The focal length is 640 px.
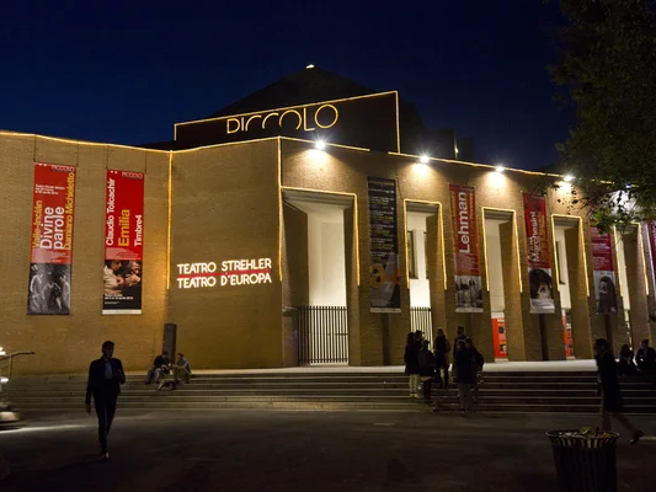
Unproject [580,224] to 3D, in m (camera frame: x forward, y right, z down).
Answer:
(29.06, 11.41, -0.97)

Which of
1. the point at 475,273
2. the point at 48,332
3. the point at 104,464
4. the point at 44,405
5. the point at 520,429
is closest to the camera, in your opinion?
the point at 104,464

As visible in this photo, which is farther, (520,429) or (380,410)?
(380,410)

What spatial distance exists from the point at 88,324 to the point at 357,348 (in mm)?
9648

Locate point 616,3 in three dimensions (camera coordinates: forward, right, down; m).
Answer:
(9.29, 4.16, -3.51)

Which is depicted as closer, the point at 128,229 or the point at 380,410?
the point at 380,410

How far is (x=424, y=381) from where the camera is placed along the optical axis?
1551 centimetres

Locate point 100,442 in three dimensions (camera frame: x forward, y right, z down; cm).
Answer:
(891, -316, 273)

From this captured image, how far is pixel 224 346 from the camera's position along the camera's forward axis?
75.4ft

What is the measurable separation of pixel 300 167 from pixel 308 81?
363 inches

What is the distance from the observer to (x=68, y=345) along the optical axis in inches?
880

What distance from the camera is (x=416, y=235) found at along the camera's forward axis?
2873 cm

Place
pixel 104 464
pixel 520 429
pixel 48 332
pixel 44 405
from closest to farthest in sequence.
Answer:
pixel 104 464
pixel 520 429
pixel 44 405
pixel 48 332

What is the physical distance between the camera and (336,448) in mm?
9602

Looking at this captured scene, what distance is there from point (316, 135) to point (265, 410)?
14.1 metres

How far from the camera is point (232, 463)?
8536 mm

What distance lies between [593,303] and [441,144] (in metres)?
9.76

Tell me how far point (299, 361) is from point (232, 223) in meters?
5.66

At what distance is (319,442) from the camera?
33.6 ft

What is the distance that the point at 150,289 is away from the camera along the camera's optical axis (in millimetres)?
23965

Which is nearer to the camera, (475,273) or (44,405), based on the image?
(44,405)

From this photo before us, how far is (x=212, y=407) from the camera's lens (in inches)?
671

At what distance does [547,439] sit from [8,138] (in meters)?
20.6
